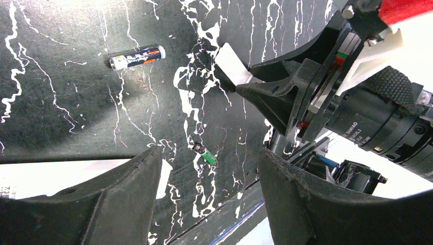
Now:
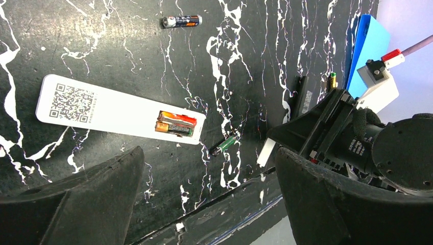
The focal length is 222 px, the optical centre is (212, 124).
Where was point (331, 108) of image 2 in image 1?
moved
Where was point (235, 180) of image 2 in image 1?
[209, 207]
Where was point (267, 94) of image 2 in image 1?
[248, 116]
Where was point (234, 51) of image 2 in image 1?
[210, 78]
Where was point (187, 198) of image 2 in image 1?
[154, 239]
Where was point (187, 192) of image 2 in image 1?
[154, 233]
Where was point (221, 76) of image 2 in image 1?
[193, 110]
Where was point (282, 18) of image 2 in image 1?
[271, 27]
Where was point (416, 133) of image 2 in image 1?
moved
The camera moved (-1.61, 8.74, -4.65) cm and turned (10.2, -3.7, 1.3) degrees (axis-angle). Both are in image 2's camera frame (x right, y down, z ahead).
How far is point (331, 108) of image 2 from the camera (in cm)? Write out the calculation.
Match in image 1: it moved, so can't triangulate
Depth ≈ 27.6 cm
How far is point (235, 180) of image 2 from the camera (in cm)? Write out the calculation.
Match in image 1: (209, 207)
Lens distortion: small
Corrected for the turn = (209, 207) rotated by (-10.2, 3.7, -1.3) degrees = (226, 256)
Parallax in y = 256 − 180 = 76 px
Pixels from centre = 256 − 124 = 132 px
Depth = (focal length × move down − pixels from centre × move ahead) / parallax = (222 × 8.74 − 132 × (-4.65)) / 76 = (1940.28 − (-613.8)) / 76 = 2554.08 / 76 = 33.6 cm
